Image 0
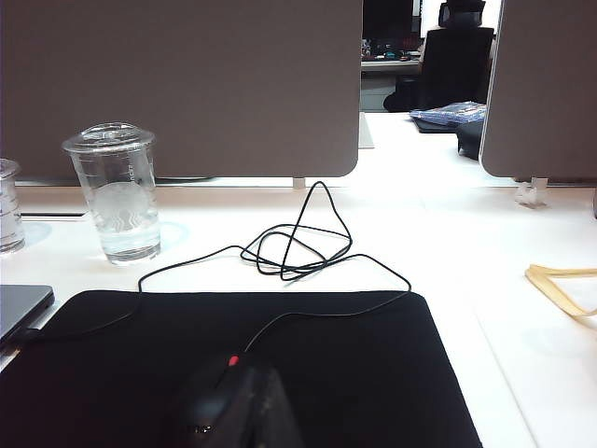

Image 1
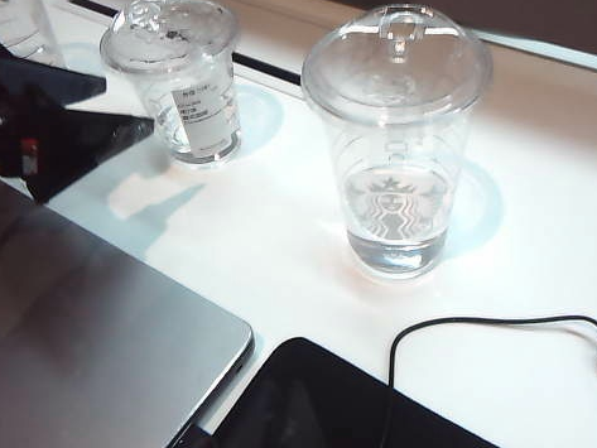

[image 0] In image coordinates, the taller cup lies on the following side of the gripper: left.
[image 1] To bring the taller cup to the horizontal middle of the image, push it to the left.
